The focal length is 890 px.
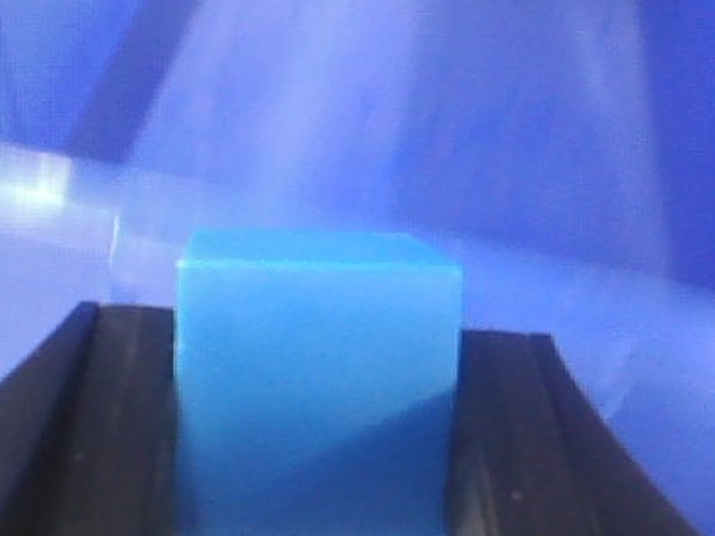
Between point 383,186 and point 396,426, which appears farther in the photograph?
point 383,186

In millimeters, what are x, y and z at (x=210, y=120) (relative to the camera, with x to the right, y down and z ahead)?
(-79, -80, 473)

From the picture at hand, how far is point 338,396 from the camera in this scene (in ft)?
0.34

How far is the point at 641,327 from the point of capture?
217 millimetres

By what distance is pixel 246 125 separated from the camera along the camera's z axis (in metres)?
0.47

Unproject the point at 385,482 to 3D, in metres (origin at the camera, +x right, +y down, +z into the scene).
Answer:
(0.003, 0.025, 0.109)

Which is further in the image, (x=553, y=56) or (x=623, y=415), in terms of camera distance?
(x=553, y=56)

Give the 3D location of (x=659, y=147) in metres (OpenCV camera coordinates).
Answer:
(0.167, -0.068, 0.506)

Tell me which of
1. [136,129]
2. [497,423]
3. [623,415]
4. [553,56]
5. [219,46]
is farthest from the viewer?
[553,56]

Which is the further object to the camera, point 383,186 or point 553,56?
point 553,56

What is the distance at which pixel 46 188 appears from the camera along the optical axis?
0.21 meters

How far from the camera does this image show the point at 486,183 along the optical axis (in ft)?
1.57

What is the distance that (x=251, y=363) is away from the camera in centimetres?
10.2

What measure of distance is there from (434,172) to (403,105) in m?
0.05

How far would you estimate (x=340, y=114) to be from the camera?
493mm

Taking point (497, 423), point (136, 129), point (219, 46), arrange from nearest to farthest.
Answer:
point (497, 423)
point (136, 129)
point (219, 46)

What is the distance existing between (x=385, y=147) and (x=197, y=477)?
389 mm

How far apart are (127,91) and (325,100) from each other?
11.1 centimetres

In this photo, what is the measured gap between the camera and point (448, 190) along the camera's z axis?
0.47m

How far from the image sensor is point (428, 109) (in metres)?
0.51

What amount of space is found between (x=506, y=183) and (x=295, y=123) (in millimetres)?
118

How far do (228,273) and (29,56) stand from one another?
32.2 centimetres

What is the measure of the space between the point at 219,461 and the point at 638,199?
16.50 inches
